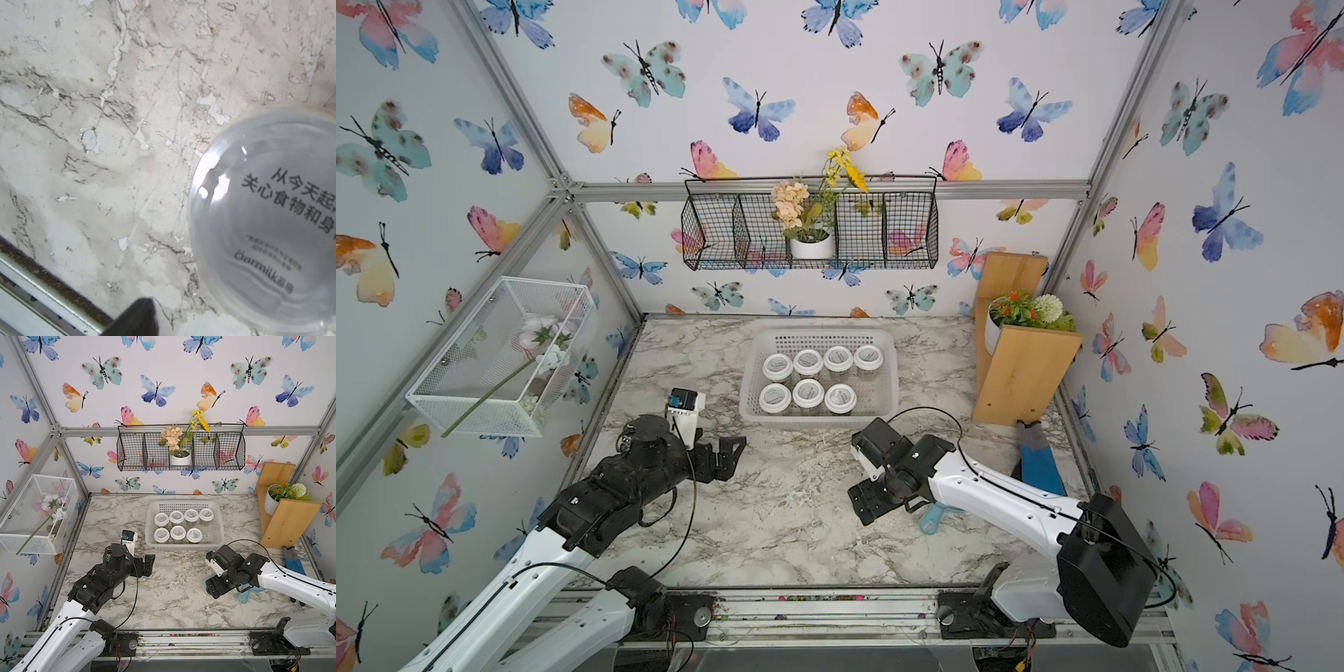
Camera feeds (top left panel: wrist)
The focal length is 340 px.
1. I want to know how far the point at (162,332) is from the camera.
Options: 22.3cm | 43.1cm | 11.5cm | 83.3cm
22.3cm
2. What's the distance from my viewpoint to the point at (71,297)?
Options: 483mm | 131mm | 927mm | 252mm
252mm
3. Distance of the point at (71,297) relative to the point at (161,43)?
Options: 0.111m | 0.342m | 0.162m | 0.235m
0.162m
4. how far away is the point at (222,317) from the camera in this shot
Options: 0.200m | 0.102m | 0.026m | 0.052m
0.200m
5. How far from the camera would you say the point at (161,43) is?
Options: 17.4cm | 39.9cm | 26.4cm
17.4cm
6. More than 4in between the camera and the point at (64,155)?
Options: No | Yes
Yes
